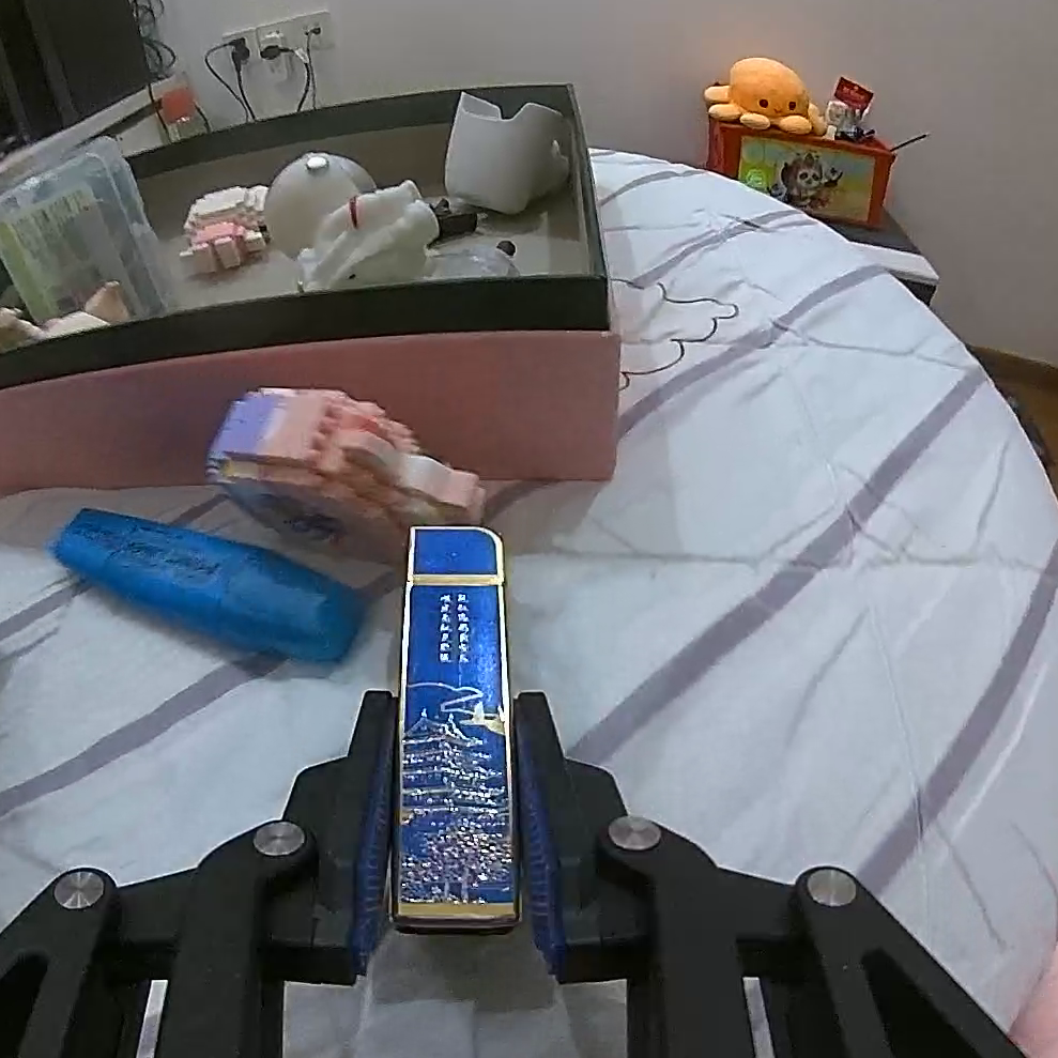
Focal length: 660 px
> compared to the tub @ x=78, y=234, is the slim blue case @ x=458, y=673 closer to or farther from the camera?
closer
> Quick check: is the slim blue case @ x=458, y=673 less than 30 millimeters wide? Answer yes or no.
yes
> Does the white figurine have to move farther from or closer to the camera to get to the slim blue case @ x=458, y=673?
closer
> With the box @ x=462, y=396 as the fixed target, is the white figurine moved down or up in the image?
down
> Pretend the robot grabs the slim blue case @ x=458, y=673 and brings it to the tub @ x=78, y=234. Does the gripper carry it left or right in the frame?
left
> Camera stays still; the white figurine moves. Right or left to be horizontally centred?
right
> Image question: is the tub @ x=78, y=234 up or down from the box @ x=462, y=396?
up
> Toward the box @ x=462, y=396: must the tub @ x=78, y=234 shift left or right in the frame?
right
